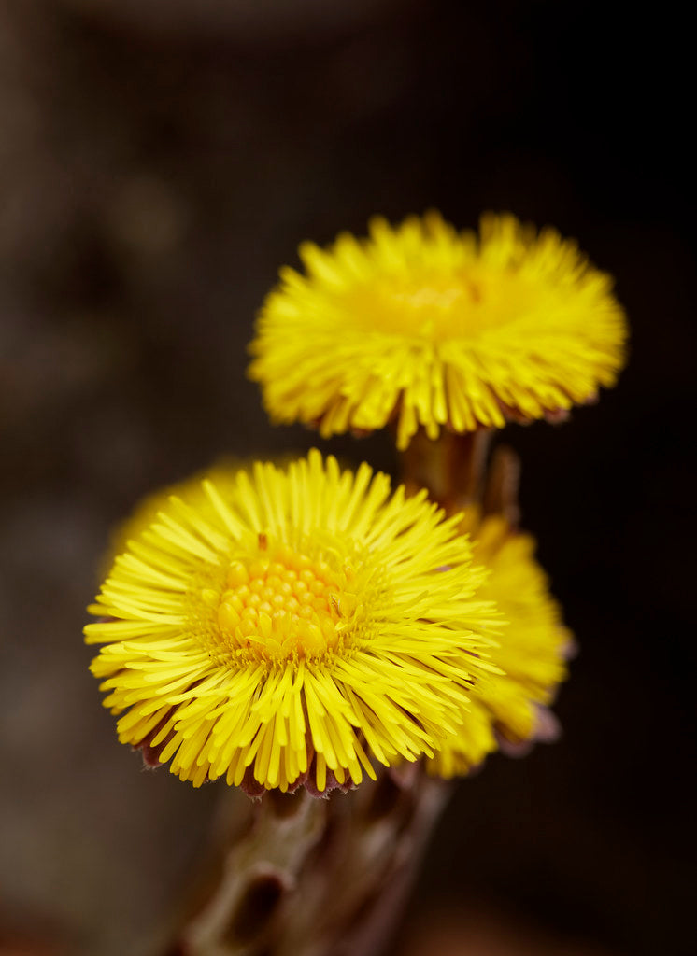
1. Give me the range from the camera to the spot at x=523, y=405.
The distance from the camera to the spot at x=523, y=405 is 3.0 inches.
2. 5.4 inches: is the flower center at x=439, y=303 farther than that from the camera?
No
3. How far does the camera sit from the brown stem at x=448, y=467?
The brown stem at x=448, y=467 lies at roughly 3.4 inches from the camera.
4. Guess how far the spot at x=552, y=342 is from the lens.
The spot at x=552, y=342 appears at a camera distance of 3.2 inches.
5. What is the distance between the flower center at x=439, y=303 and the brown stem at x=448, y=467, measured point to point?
The Euclidean distance from the flower center at x=439, y=303 to the brown stem at x=448, y=467 measures 0.5 inches.
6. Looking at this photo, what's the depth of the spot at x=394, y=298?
The camera sees the spot at x=394, y=298 at a depth of 3.4 inches.
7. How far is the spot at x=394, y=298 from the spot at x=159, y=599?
A string stretched from the spot at x=394, y=298 to the spot at x=159, y=599 would measure 1.1 inches.
